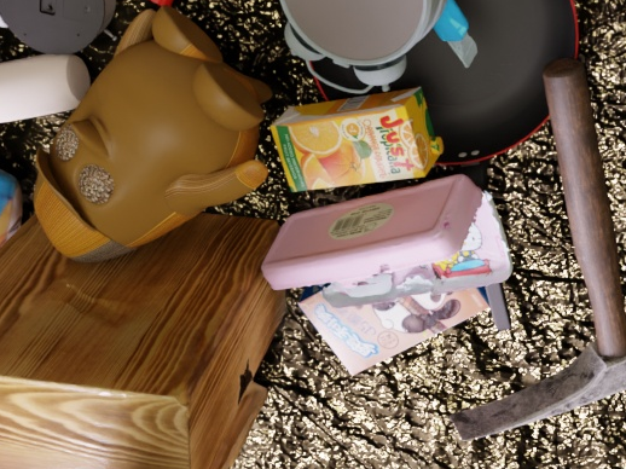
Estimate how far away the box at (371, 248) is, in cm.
88.7
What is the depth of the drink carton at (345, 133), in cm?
86.0
